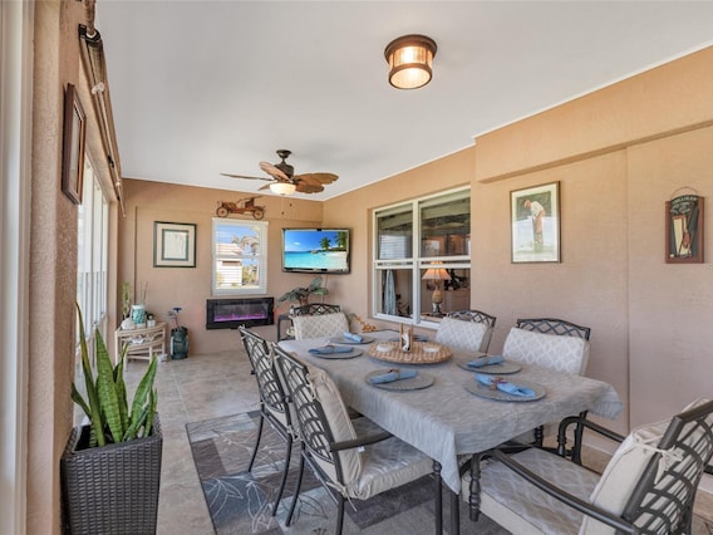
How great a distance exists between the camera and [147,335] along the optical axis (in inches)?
185

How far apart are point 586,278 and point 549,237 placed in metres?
0.45

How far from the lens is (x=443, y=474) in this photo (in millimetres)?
1335

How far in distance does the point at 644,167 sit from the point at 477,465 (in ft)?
7.68

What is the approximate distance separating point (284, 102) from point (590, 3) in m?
1.95

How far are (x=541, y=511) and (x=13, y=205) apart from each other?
1.98m

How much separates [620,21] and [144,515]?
3147mm

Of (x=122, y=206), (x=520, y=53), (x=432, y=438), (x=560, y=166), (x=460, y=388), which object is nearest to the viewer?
(x=432, y=438)

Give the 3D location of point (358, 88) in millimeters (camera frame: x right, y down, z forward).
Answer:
(10, -1268, 2508)

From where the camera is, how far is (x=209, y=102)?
2.71m

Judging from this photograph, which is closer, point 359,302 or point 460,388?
point 460,388

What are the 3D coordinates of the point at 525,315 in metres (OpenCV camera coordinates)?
(1.52, 0.43, 3.22)

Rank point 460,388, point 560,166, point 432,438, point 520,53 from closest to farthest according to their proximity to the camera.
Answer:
1. point 432,438
2. point 460,388
3. point 520,53
4. point 560,166

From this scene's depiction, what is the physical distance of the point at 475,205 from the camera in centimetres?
372

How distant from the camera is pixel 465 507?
2006 millimetres

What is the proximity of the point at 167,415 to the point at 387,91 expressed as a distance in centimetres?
334

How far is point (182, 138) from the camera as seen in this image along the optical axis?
3.46 metres

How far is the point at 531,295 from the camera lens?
10.4 ft

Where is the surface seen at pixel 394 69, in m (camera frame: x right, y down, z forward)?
(0.21, -1.11, 1.99)

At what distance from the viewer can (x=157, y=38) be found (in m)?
1.97

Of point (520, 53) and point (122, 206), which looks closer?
point (520, 53)

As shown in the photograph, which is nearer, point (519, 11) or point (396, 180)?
point (519, 11)

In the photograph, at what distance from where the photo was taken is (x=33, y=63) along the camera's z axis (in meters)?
1.01
